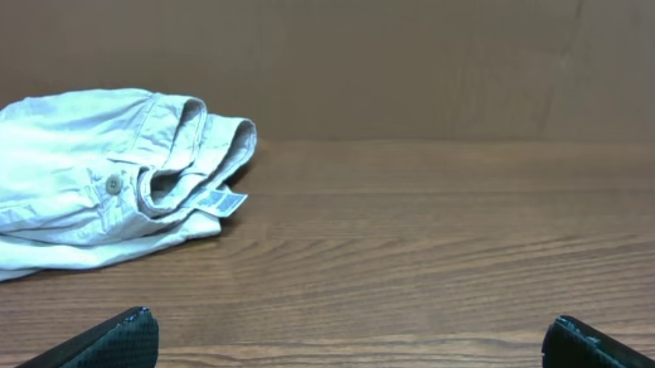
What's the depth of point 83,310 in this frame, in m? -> It's roughly 0.325 m from the lens.
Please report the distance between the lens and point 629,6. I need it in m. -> 0.535 m.
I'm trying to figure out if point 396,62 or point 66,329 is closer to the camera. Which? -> That would be point 66,329.
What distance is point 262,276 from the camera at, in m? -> Roughly 0.359 m from the viewpoint.
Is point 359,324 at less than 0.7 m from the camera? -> Yes.
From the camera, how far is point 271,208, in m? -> That's 0.455 m.
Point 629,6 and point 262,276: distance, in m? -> About 0.599 m.
